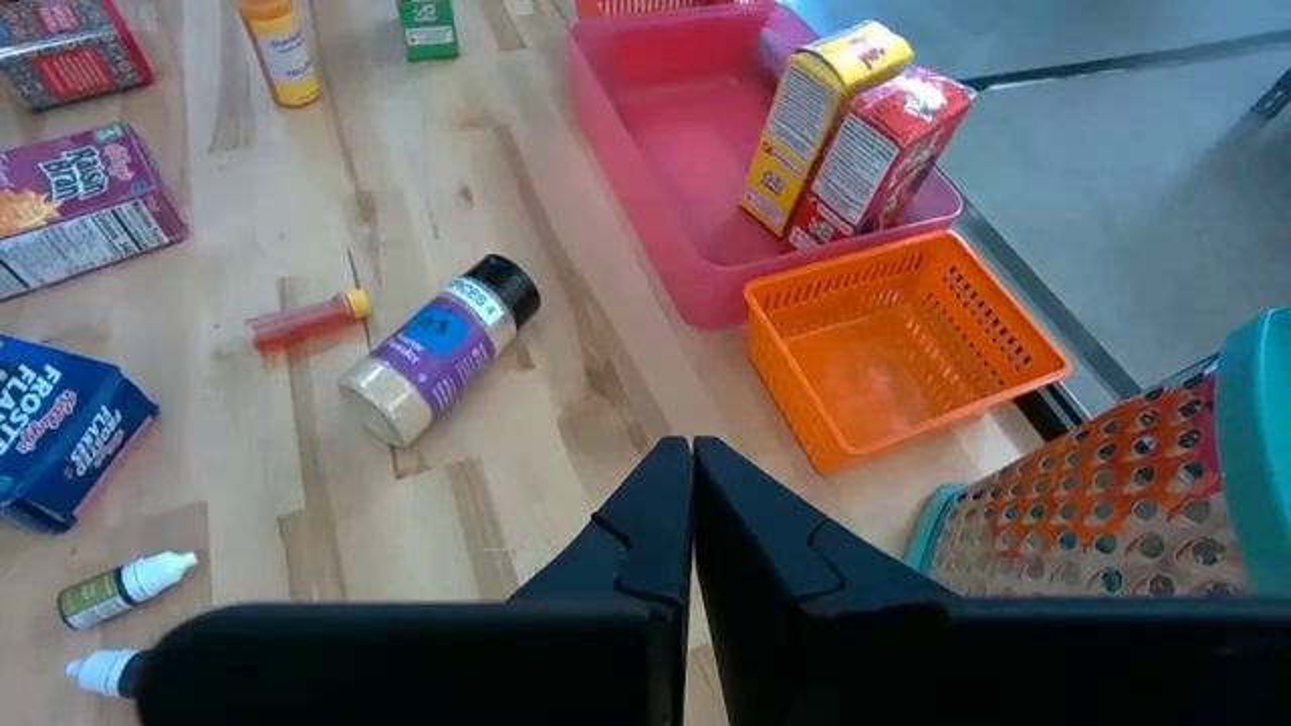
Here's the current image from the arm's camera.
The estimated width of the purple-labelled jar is 4.4 cm.
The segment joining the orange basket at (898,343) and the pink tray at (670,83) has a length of 28.8 cm.
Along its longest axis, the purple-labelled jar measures 11.5 cm.
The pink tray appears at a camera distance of 54.4 cm.
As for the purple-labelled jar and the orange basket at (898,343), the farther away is the orange basket.
